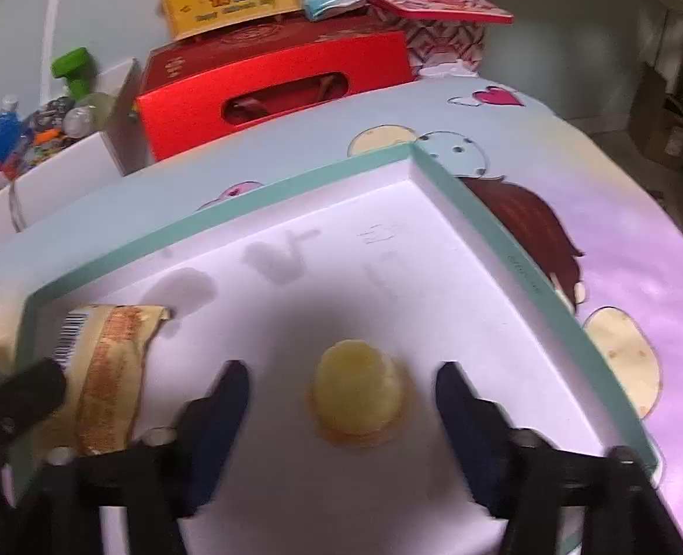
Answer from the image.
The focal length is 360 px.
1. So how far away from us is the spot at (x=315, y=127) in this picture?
29.6 cm
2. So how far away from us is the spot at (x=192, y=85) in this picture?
32.4 cm
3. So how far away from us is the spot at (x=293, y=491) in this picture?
13.3 cm
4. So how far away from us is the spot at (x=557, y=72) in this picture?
79.3 cm
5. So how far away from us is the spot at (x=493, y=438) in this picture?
7.4 cm
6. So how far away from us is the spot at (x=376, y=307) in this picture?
18.2 cm
